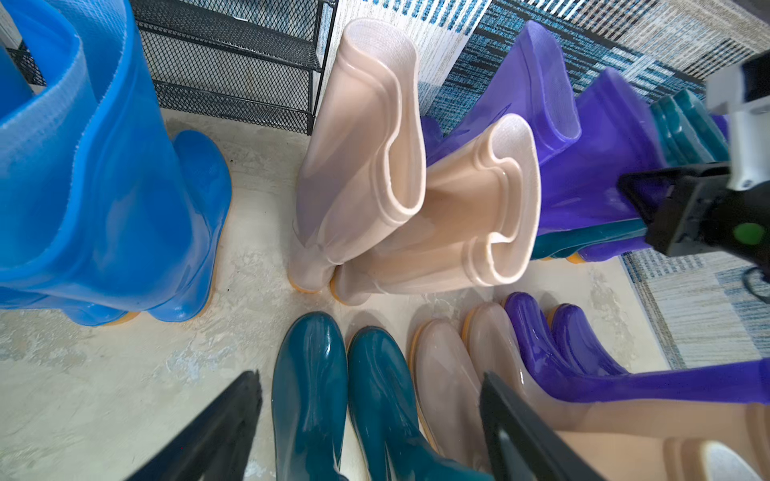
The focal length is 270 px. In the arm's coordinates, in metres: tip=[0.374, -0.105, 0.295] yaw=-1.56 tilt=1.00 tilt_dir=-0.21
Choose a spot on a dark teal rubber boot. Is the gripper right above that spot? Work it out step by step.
Dark teal rubber boot: pixel (311, 366)
Going straight down, the gripper lands at: (305, 387)
Offset right in the picture: about 0.005 m
Offset up in the picture: about 0.019 m
Picture right, in the arm's axes = (cos(yaw), sin(yaw)) = (cos(-1.56), sin(-1.56)) = (0.011, -1.000)
Picture up, in the arm's axes = (-sin(yaw), cos(yaw)) = (1.000, 0.011)
Move = offset right * picture right + offset up * picture up = 0.005 * (0.011, -1.000) + 0.019 * (1.000, 0.011) = (0.019, -0.005) m
New position = tip + move = (0.374, -0.105) + (0.019, -0.005) = (0.393, -0.110) m
Distance to move = sqrt(0.019^2 + (-0.005)^2) = 0.01965 m
Lined up (within 0.02 m)? 0.01965 < 0.02, so yes
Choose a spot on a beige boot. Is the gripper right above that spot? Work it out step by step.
Beige boot: pixel (362, 172)
Going straight down, the gripper lands at: (305, 387)
Offset right in the picture: about 0.003 m
Offset up in the picture: about 0.117 m
Picture right, in the arm's axes = (cos(yaw), sin(yaw)) = (cos(-1.56), sin(-1.56)) = (0.011, -1.000)
Picture up, in the arm's axes = (-sin(yaw), cos(yaw)) = (1.000, 0.011)
Move = offset right * picture right + offset up * picture up = 0.003 * (0.011, -1.000) + 0.117 * (1.000, 0.011) = (0.117, -0.002) m
New position = tip + move = (0.374, -0.105) + (0.117, -0.002) = (0.491, -0.107) m
Distance to move = sqrt(0.117^2 + (-0.002)^2) = 0.117 m
Lined up (within 0.02 m)? 0.117 >= 0.02, so no
